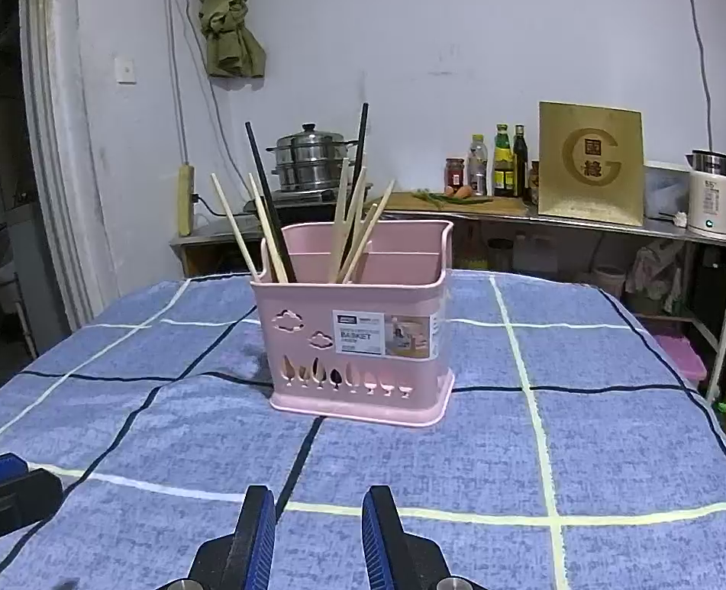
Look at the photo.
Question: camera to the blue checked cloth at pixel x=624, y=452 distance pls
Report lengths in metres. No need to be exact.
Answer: 0.29 metres.

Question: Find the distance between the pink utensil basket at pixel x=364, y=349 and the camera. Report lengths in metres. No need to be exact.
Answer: 0.34 metres.

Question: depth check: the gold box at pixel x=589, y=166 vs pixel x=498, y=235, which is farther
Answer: Pixel x=498, y=235.

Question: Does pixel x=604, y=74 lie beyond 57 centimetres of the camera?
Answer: Yes.

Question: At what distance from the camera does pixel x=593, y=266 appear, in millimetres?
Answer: 1524 millimetres.

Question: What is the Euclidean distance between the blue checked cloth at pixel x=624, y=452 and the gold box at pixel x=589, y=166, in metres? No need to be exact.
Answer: 1.03 metres.

